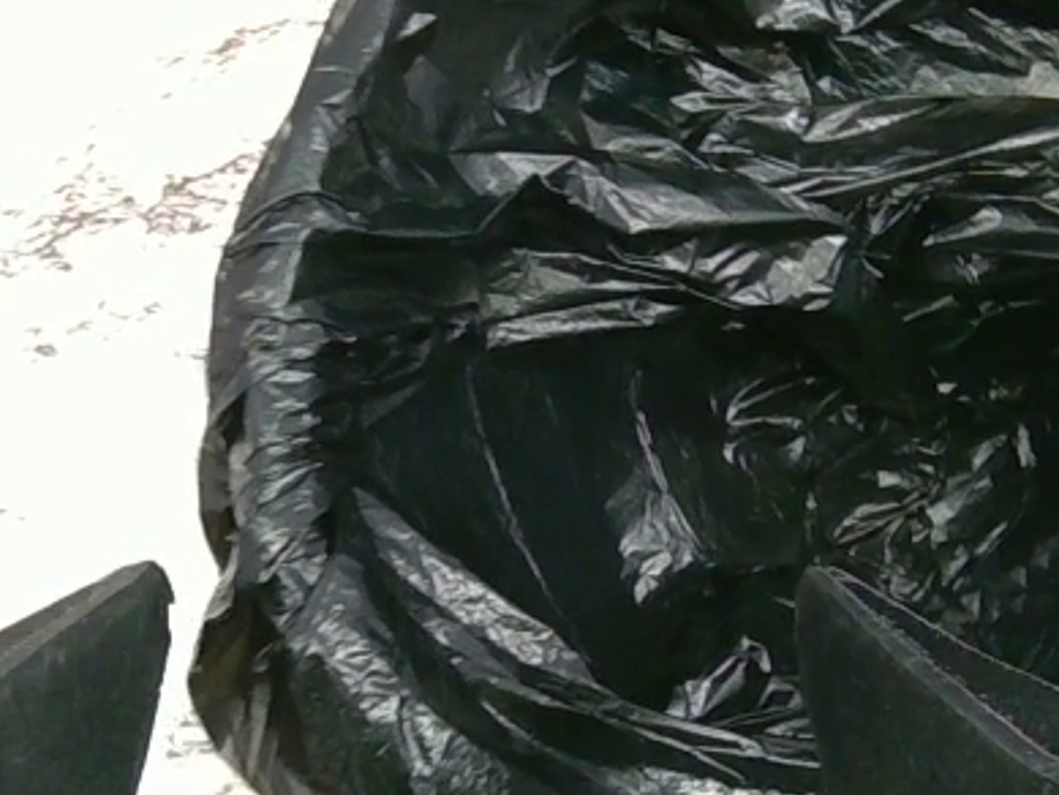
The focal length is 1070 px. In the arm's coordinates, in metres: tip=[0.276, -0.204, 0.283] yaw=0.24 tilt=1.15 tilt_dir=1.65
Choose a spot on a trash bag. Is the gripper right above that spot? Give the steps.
Trash bag: at (782, 183)
Spot straight below the gripper: (460, 601)
Offset right in the picture ≈ 0.070 m
Offset up in the picture ≈ 0.088 m
Picture right, in the arm's axes = (cos(yaw), sin(yaw)) = (cos(0.24), sin(0.24)) = (0.971, 0.238)
Picture up, in the arm's axes = (-sin(yaw), cos(yaw)) = (-0.238, 0.971)
Move = offset right × picture right + offset up × picture up = 0.070 × (0.971, 0.238) + 0.088 × (-0.238, 0.971) = (0.047, 0.102) m
Goal = tip + move = (0.276, -0.204) + (0.047, 0.102) = (0.323, -0.102) m
Distance to move = √(0.047² + 0.102²) = 0.112 m
Lined up (within 0.02 m)? 0.112 ≥ 0.02, so no
